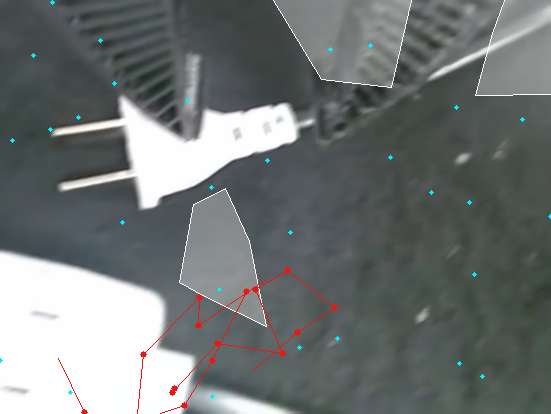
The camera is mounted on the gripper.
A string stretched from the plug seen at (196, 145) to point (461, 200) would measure 6.0 centimeters.
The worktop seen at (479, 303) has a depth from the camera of 11.9 centimeters.
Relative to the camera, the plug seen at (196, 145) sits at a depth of 12.5 centimeters.
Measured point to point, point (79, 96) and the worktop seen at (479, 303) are 9.7 centimeters apart.
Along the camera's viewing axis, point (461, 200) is 12.7 centimeters out.
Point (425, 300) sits 11.7 centimeters from the camera.
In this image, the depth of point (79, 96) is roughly 12.5 centimeters.
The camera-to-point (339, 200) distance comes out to 12.3 centimeters.
